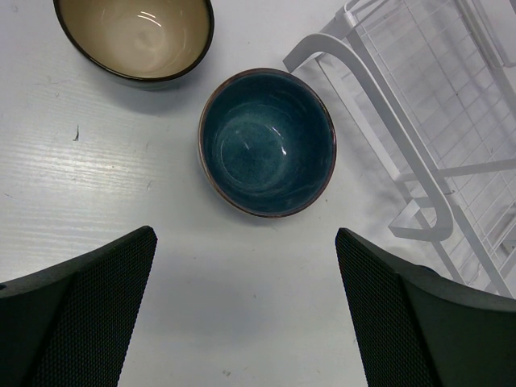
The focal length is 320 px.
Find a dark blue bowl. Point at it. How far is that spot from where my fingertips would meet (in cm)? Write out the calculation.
Where the fingertips would meet: at (244, 233), depth ≈ 14.9 cm
Dark blue bowl: at (268, 143), depth ≈ 35.5 cm
Ahead = object depth − fingertip depth = 35.5 − 14.9 = 20.6 cm
Right of the fingertips ≈ 1.9 cm
Down from the fingertips ≈ -7.7 cm
Distance = √(ahead² + right² + down²) = √(20.6² + 1.9² + (-7.7)²) = 22.1 cm
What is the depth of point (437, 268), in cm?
44.8
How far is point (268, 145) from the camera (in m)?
0.355
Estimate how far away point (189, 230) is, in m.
0.325
